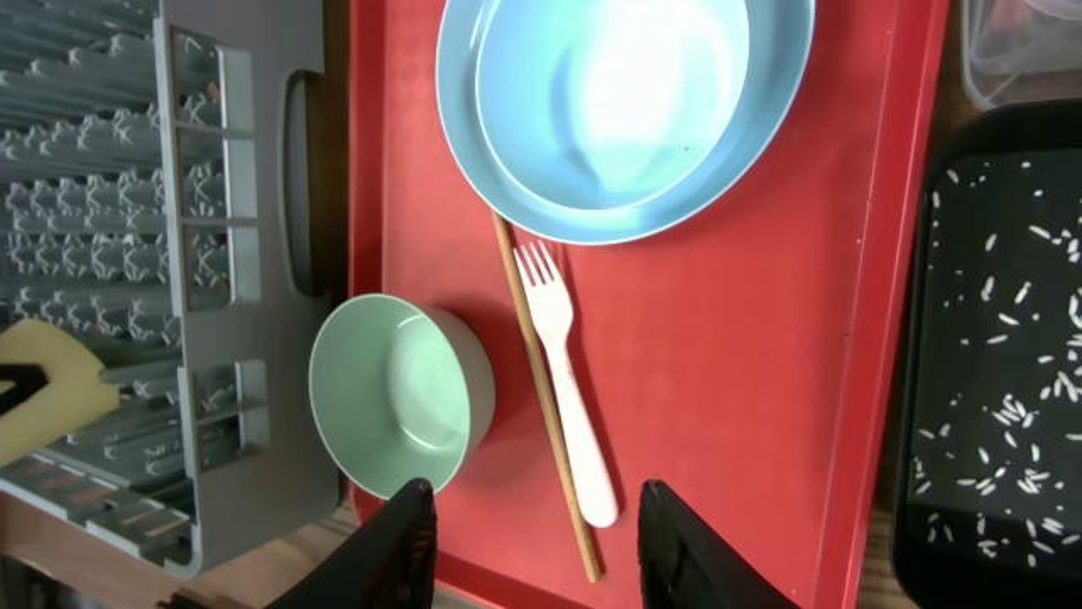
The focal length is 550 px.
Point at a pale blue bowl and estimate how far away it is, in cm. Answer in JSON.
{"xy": [592, 176], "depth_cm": 28.0}
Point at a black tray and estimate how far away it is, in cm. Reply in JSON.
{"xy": [949, 577], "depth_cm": 22.2}
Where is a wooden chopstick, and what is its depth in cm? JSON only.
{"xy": [587, 550], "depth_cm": 30.6}
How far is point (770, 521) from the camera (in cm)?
26.5
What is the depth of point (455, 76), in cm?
30.1
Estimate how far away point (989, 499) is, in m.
0.22
